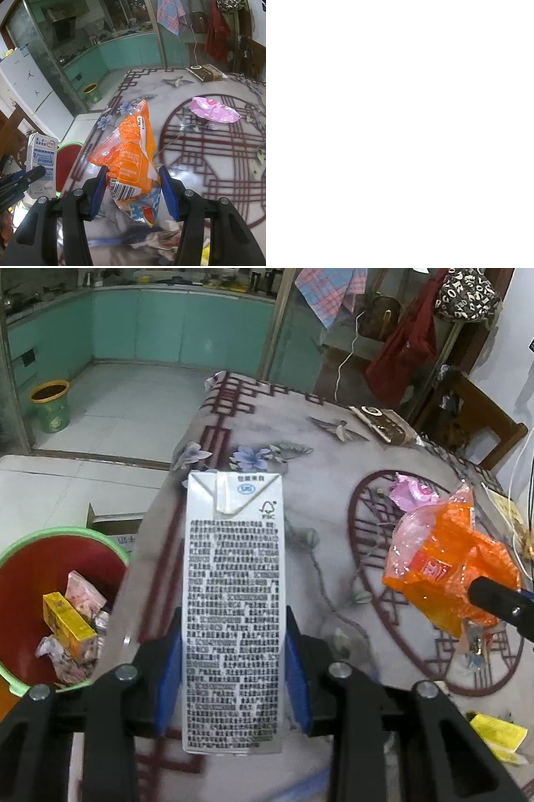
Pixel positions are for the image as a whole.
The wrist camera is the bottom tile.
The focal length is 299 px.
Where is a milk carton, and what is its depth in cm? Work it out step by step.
Location: (231, 613)
Edge pixels: (182, 612), (285, 613)
Span in pixels = √((285 − 182)² + (613 − 612)²) = 103 px
Actual span ≈ 3.6 cm
Distance = focal length × actual span / span in pixels = 299 × 3.6 / 103 = 10.5 cm
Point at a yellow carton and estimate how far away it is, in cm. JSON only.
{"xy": [66, 623], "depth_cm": 40.3}
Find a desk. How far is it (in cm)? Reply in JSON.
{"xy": [333, 507], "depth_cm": 39.9}
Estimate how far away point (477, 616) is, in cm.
13.8
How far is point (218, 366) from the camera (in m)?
2.249
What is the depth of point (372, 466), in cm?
48.9
